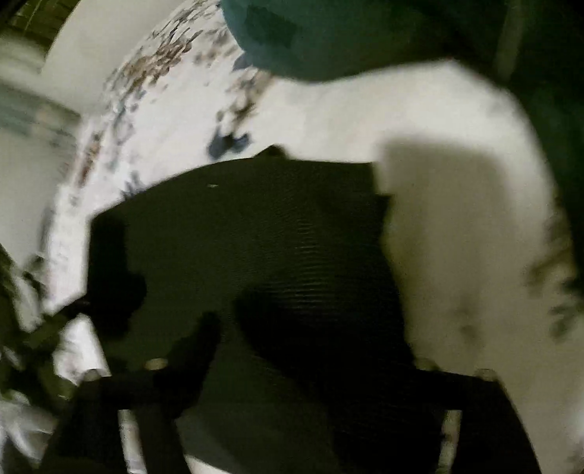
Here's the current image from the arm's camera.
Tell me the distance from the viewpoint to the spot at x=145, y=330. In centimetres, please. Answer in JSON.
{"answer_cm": 17.3}

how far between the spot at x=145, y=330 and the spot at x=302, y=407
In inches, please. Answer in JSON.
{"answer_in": 6.0}

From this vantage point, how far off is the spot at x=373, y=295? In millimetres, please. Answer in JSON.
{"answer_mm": 118}

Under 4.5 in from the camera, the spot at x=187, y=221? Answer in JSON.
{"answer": false}

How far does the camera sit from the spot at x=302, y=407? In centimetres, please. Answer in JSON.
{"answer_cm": 10.0}

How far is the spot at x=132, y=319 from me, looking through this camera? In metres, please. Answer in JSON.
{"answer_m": 0.181}

